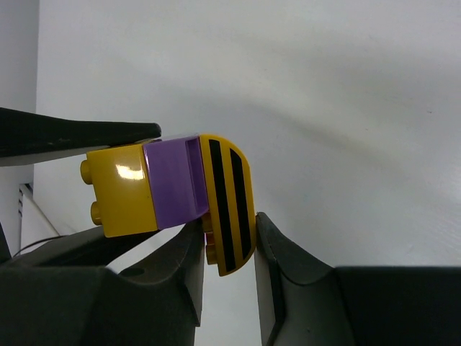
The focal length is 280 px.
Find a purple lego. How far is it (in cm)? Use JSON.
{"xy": [173, 160], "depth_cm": 10.1}
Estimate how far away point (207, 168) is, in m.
0.111
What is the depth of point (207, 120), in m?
0.284
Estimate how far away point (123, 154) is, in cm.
9.6
